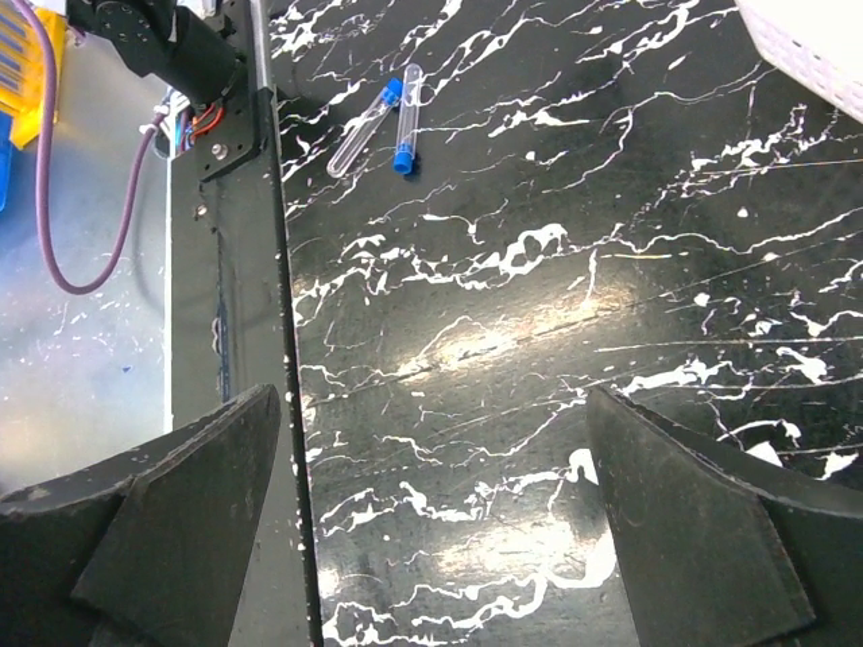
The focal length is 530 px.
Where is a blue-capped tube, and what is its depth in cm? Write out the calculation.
Location: (370, 120)
Edges: (329, 175), (400, 81)
Size in the image = sqrt((400 - 329)^2 + (175 - 81)^2) = 118 px
Real size ≈ 8.6 cm
Depth = focal length * real size / size in the image = 530 * 8.6 / 118 = 38.6 cm
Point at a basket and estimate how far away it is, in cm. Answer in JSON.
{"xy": [811, 39], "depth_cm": 17.6}
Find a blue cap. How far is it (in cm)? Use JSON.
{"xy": [391, 95], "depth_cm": 38.6}
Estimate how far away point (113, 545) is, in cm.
7.3
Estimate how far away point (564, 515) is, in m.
0.27
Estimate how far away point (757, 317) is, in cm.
25.1
